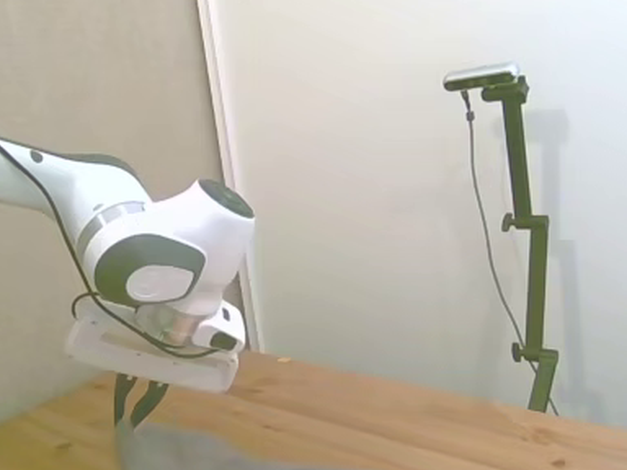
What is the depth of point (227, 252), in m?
0.663
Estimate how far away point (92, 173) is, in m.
0.658
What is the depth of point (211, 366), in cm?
77.1
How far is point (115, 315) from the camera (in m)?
0.714
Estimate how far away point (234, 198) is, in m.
0.676
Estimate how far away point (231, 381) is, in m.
0.781
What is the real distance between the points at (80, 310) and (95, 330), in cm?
2.7
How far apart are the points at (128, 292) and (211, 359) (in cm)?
19.0
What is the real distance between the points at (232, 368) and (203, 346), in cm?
5.7
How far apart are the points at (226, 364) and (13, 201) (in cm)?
30.2
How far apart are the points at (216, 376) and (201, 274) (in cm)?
16.8
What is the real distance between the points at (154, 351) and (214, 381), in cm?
8.5
